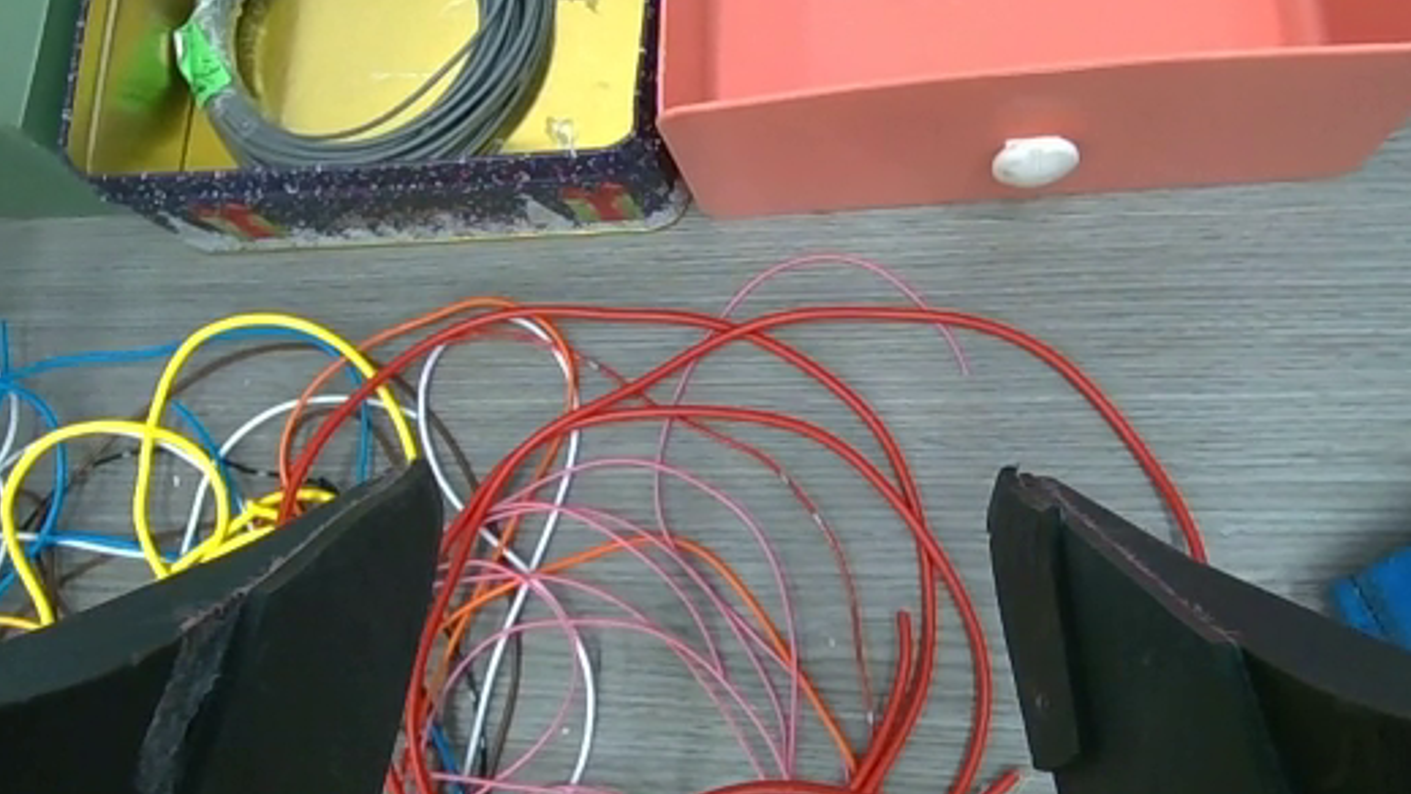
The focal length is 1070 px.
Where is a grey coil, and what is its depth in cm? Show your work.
Position in the image: (504, 58)
Edge pixels: (193, 18), (555, 3)
Span in the image = √((555 − 193)² + (18 − 3)²) = 362 px
Real span ≈ 11.6 cm
Depth = focal length × real span / span in the image = 1070 × 11.6 / 362 = 34.3 cm
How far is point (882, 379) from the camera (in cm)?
29.7
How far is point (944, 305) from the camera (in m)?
0.299
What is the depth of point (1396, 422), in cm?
27.4
